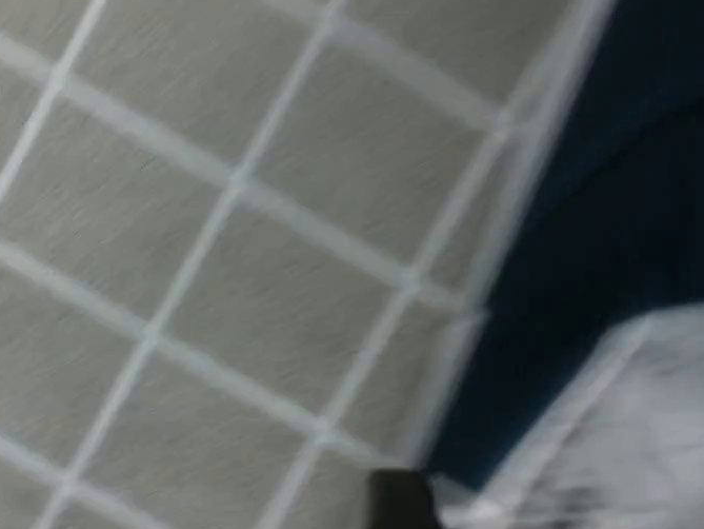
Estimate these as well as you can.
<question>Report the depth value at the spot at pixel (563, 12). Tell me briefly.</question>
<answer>219 mm, roughly.</answer>
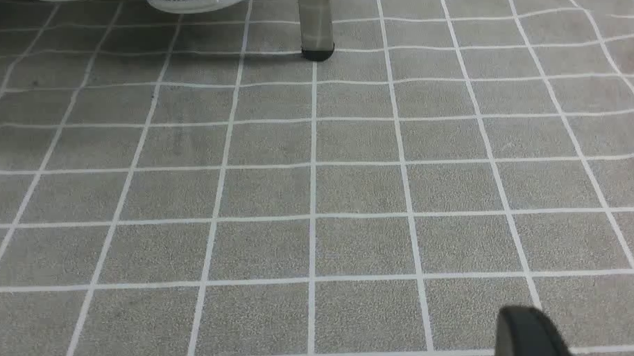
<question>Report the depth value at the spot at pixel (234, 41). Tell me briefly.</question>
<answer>440 mm, roughly.</answer>
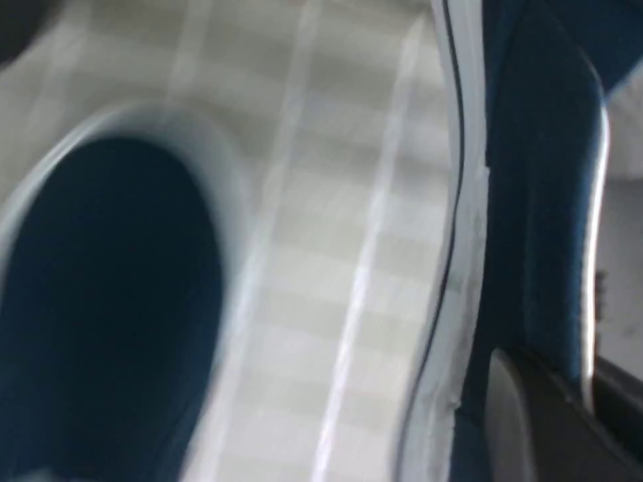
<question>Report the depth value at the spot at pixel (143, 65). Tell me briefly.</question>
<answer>264 mm, roughly.</answer>
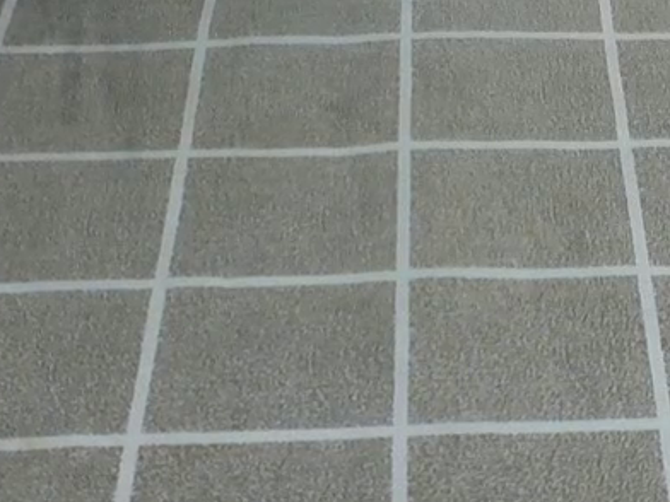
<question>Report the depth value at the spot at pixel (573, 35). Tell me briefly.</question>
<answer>364 mm, roughly.</answer>
